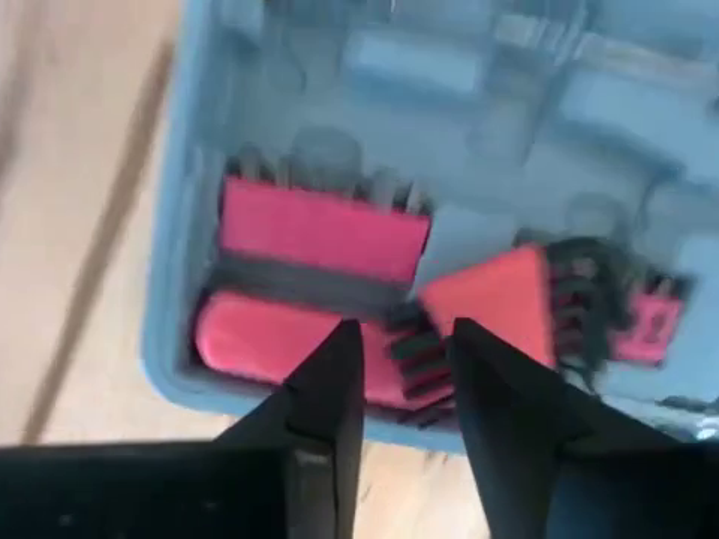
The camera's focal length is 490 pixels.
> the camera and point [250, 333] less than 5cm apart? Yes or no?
No
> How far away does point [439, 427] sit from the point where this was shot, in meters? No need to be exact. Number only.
0.12
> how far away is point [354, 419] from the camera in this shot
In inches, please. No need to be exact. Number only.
3
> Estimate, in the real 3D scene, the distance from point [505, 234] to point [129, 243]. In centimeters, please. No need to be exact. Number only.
10
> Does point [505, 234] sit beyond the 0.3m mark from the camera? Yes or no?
No
